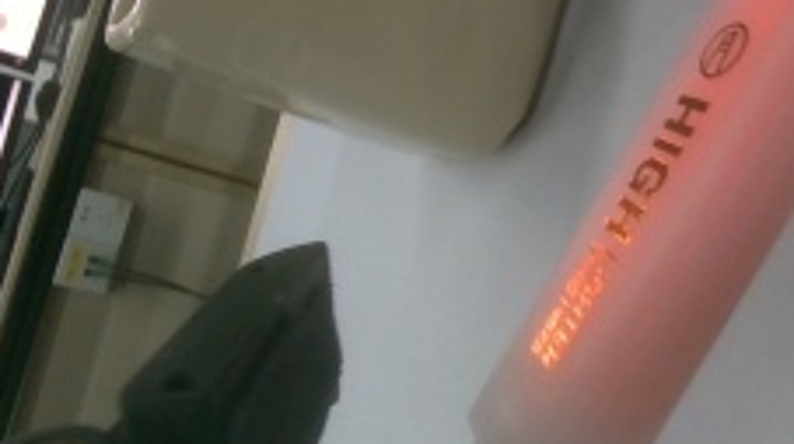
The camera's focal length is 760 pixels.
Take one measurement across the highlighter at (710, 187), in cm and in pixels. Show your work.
Physical size ≈ 2.1 cm
Opposite edges: (633, 140), (779, 230)
Apparent size = √((779 − 633)² + (230 − 140)²) = 172 px
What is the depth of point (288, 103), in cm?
21.1
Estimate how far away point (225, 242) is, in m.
1.48
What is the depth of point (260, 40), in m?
0.18
